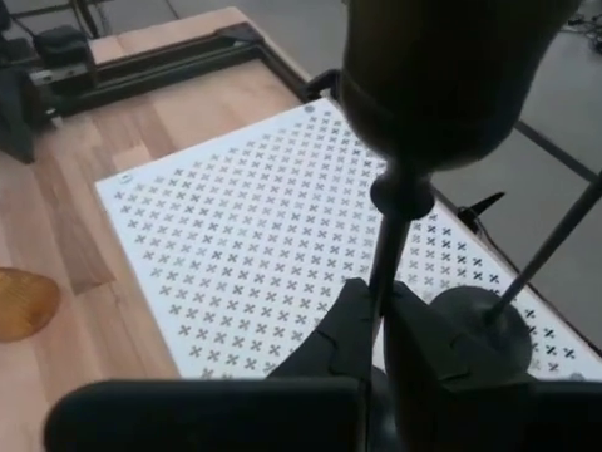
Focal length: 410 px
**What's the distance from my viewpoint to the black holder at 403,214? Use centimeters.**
8.5 centimeters

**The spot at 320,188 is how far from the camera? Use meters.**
0.327 meters

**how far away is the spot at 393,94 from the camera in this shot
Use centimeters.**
6.9 centimeters

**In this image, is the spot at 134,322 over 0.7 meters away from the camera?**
No

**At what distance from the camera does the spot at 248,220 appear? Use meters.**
0.309 meters

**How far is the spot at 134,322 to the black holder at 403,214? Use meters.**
0.383 meters

